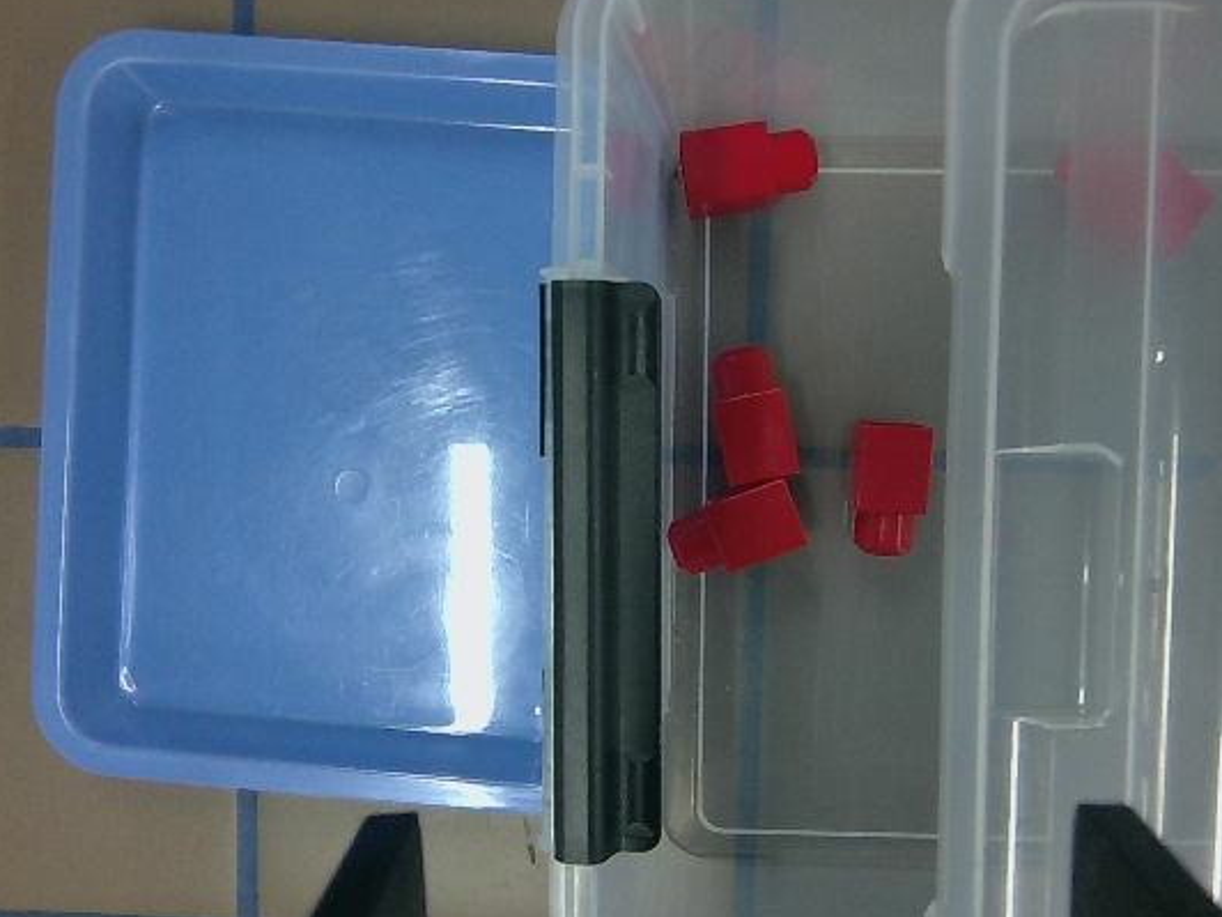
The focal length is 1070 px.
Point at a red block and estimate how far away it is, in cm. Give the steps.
Location: (740, 168)
Edges: (682, 177), (816, 156)
Size in the image = √((816 − 682)² + (177 − 156)²) = 136 px
Real size ≈ 5.8 cm
Distance = focal length × real size / size in the image = 1070 × 5.8 / 136 = 45.6 cm
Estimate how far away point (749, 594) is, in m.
0.491
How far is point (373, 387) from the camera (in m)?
0.495
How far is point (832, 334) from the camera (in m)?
0.483
